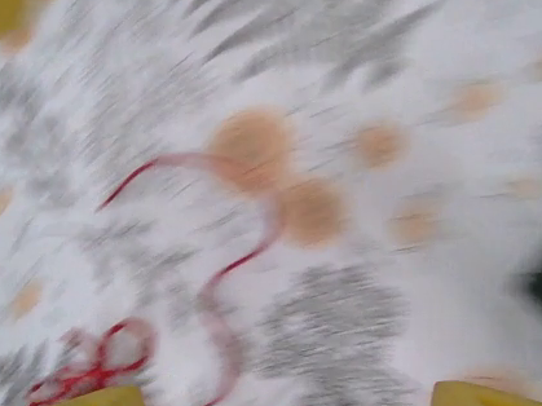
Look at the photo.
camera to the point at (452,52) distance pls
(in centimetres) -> 21.2 cm from the camera.
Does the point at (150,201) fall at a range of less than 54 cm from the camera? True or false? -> true
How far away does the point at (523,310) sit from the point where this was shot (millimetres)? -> That's 177 mm.
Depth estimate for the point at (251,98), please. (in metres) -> Its depth is about 0.237 m.
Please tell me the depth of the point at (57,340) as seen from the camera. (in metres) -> Estimated at 0.233 m.
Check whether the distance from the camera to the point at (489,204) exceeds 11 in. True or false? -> false
